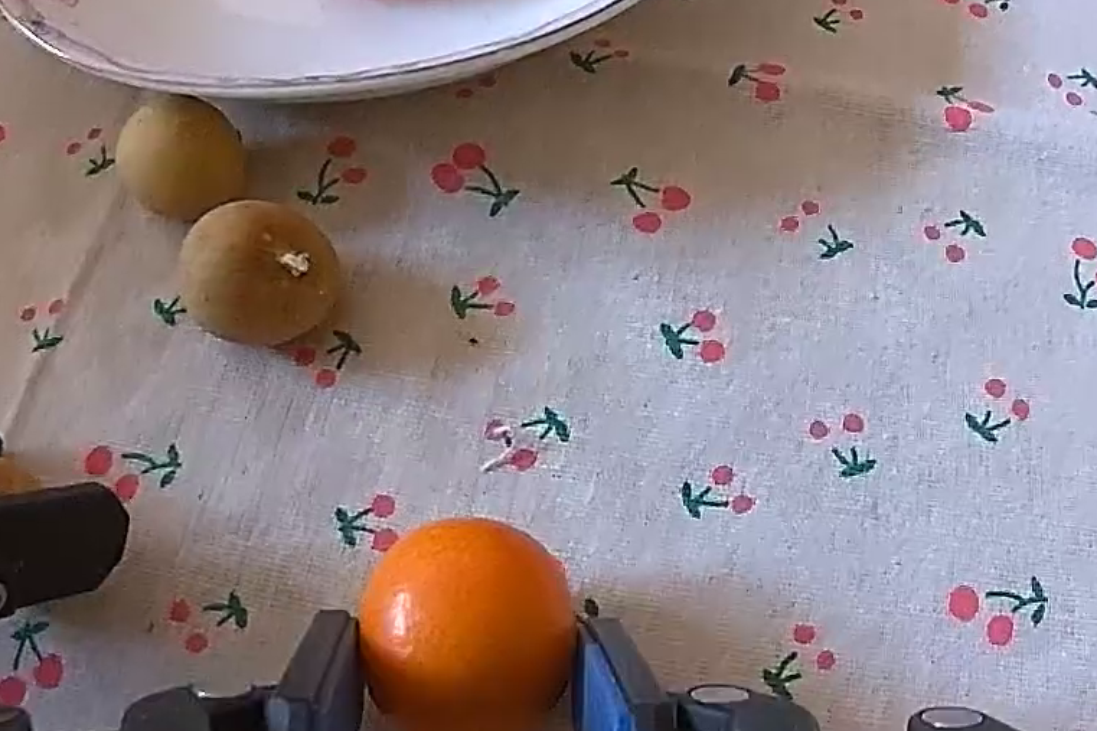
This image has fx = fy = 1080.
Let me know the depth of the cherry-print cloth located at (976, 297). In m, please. The cherry-print cloth located at (976, 297) sits about 0.195m away.
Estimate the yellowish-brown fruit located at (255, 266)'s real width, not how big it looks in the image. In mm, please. 30mm, roughly.
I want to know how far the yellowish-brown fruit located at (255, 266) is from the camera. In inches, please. 7.4in.
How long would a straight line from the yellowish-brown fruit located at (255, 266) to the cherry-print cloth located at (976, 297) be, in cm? Straight line: 13.9cm.
